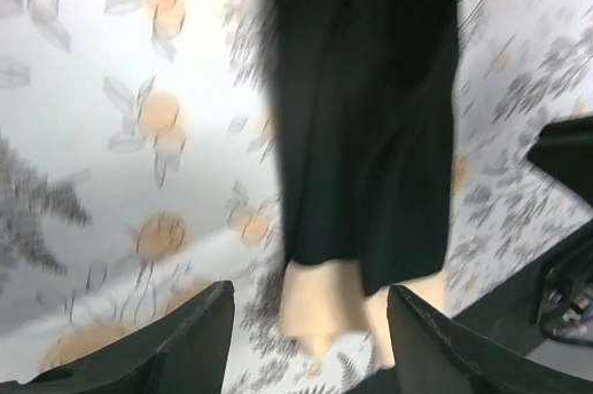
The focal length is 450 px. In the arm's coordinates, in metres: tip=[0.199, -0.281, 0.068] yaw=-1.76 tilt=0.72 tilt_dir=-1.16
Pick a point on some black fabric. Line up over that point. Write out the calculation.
Black fabric: at (369, 54)
Spot straight below the gripper: (240, 237)
Offset right in the image ≈ 0.048 m
Offset up in the image ≈ 0.069 m
Image right, in the arm's axes = (cos(yaw), sin(yaw)) = (cos(-1.76), sin(-1.76)) = (-0.188, -0.982)
Image up, in the arm's axes = (-sin(yaw), cos(yaw)) = (0.982, -0.188)
Move = offset right * image right + offset up * image up = 0.048 * (-0.188, -0.982) + 0.069 * (0.982, -0.188) = (0.059, -0.060) m
Target = tip + move = (0.199, -0.281) + (0.059, -0.060) = (0.258, -0.341) m
Distance to move = sqrt(0.059^2 + (-0.060)^2) = 0.084 m
Lined up before the move (within 0.02 m)? 0.084 >= 0.02, so no
